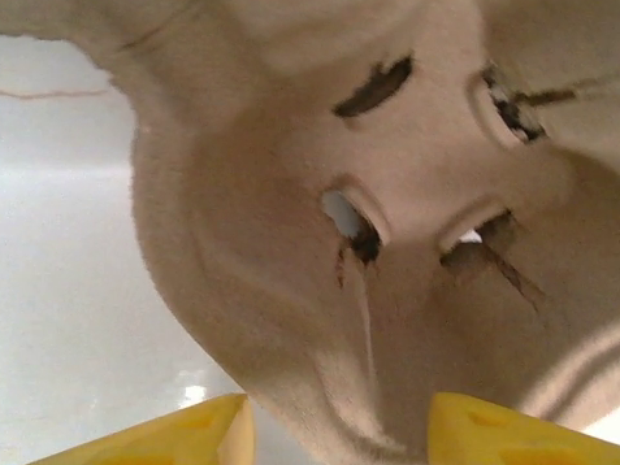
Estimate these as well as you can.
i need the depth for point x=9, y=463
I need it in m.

Roughly 0.158 m from the viewpoint.

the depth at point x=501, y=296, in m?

Approximately 0.115 m.

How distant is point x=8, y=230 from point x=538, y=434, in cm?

Around 13.3 cm.

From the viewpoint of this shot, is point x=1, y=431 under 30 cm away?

Yes.

